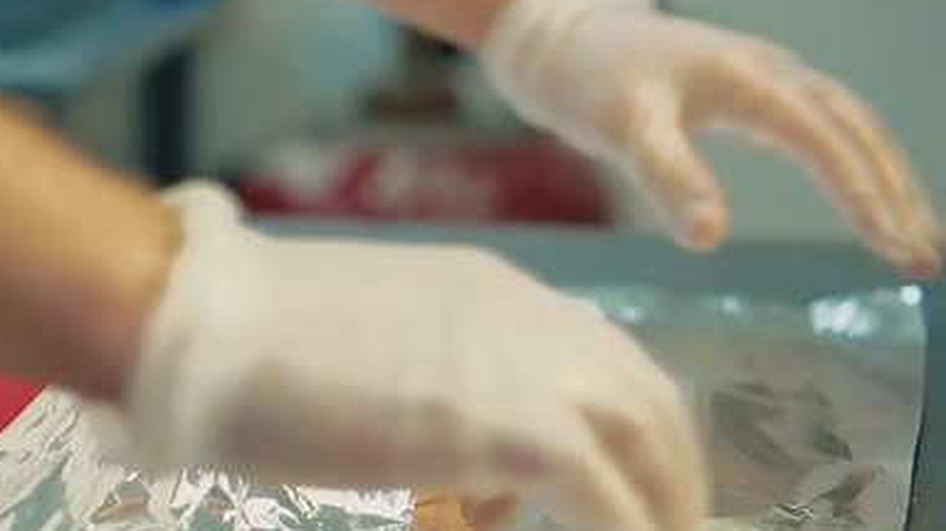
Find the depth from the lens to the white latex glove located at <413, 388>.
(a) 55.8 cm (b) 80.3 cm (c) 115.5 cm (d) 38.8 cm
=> b
